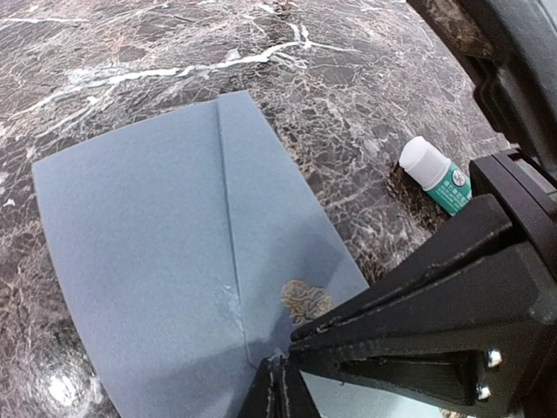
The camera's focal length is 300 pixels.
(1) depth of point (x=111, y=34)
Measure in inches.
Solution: 5.6
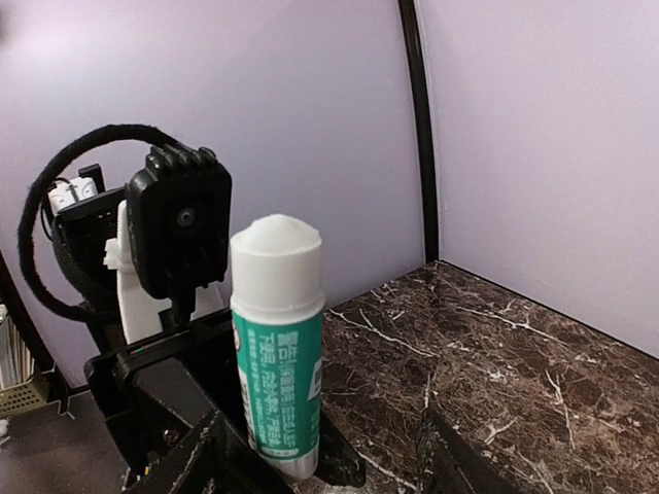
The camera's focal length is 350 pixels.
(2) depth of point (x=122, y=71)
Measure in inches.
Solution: 20.1
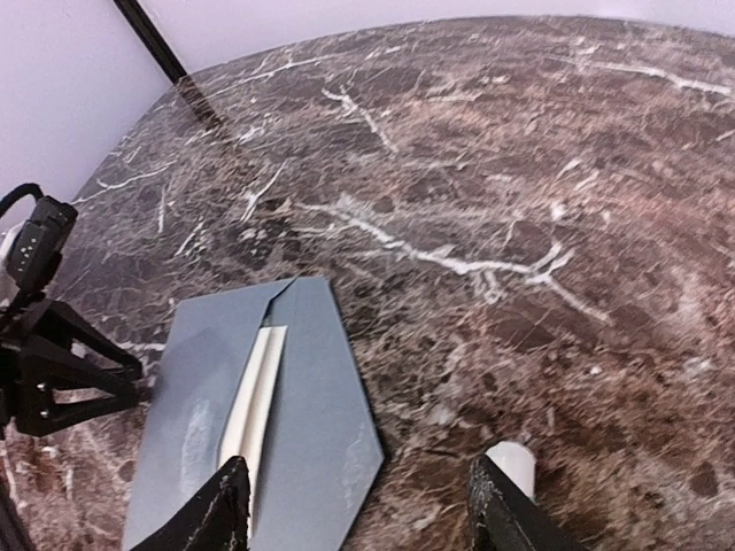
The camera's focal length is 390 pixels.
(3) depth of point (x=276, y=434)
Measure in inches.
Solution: 7.8
